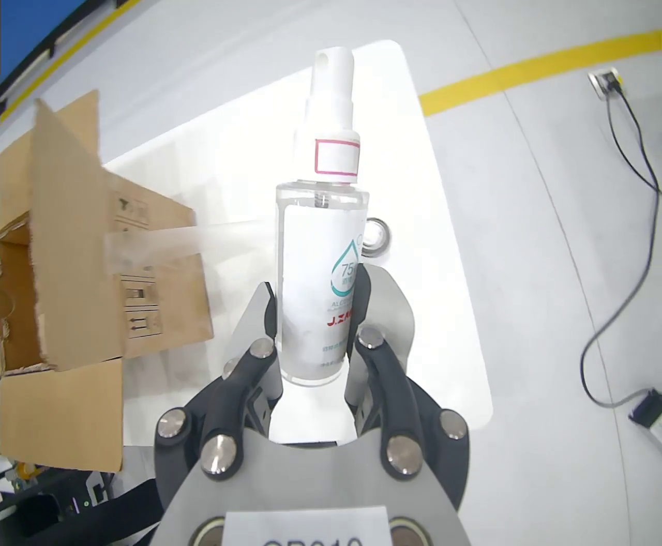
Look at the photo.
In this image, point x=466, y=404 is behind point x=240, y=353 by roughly 9.3 in.
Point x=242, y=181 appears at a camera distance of 16.9 in.
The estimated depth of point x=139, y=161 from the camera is 19.2 in.
